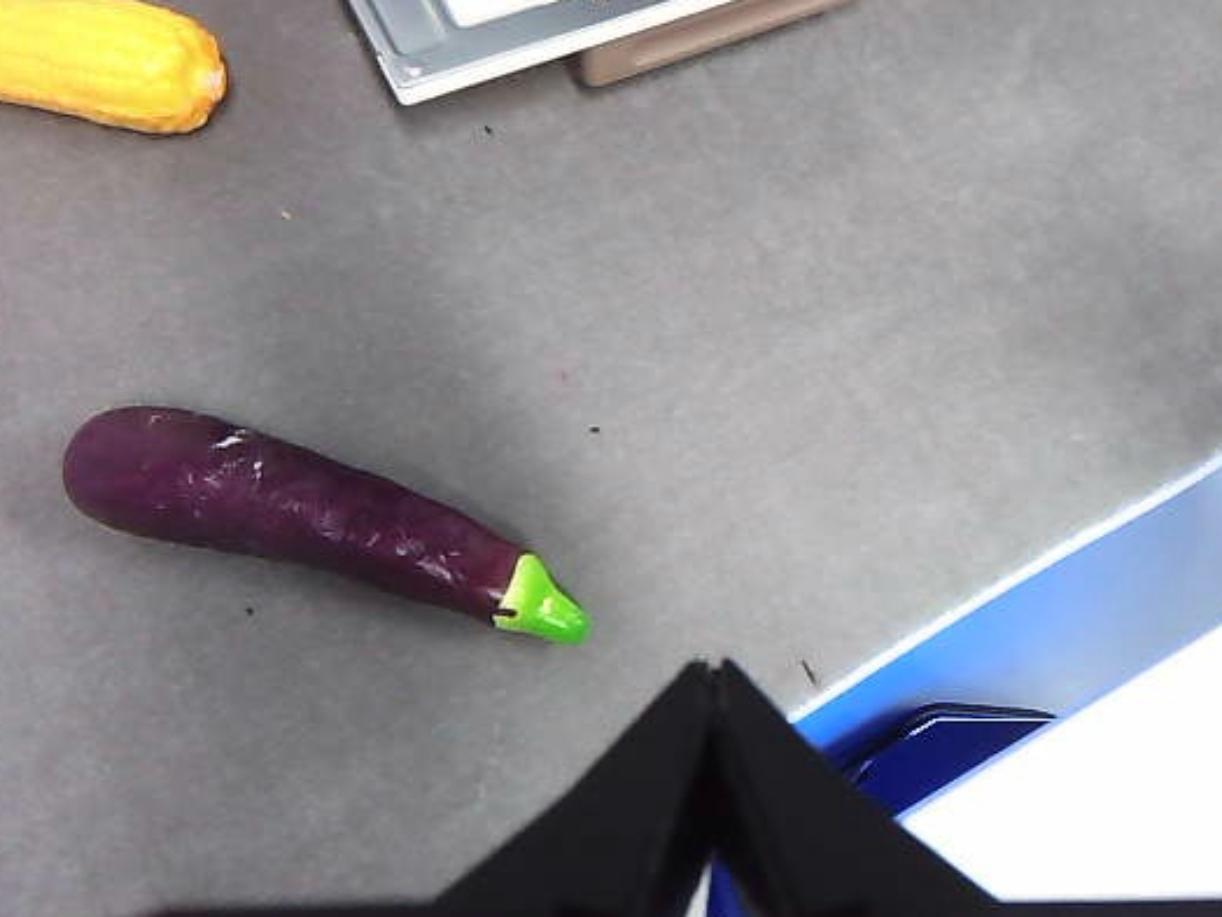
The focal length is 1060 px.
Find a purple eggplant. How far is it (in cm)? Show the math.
Location: (297, 509)
Edges: (67, 448), (548, 572)
Apparent size = sqrt((548 - 67)^2 + (572 - 448)^2) = 497 px
Actual size: about 15.1 cm
Distance from the camera = focal length * actual size / apparent size = 1060 * 15.1 / 497 = 32.2 cm
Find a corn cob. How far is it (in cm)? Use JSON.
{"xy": [80, 50], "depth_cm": 37.1}
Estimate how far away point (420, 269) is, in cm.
40.1
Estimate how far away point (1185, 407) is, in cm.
42.0
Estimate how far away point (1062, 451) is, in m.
0.407
